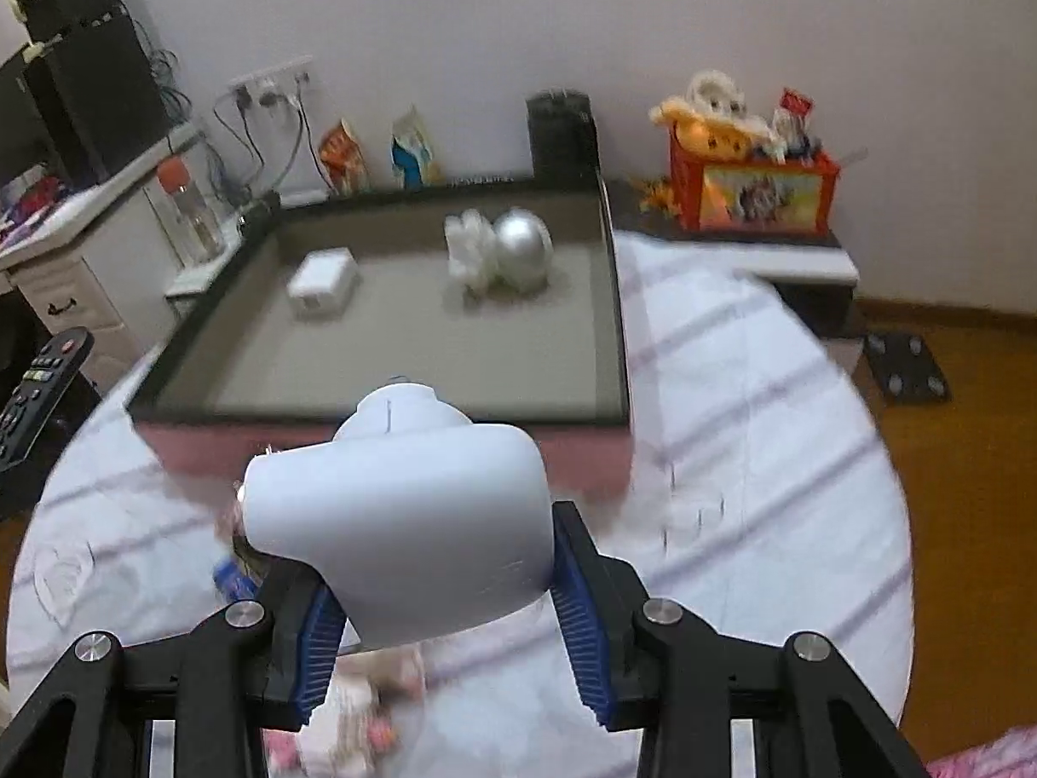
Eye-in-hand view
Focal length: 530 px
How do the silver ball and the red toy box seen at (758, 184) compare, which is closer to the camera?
The silver ball
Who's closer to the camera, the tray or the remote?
The remote
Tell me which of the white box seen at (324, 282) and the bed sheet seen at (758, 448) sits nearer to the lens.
The bed sheet
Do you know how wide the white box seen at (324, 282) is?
5.2 centimeters
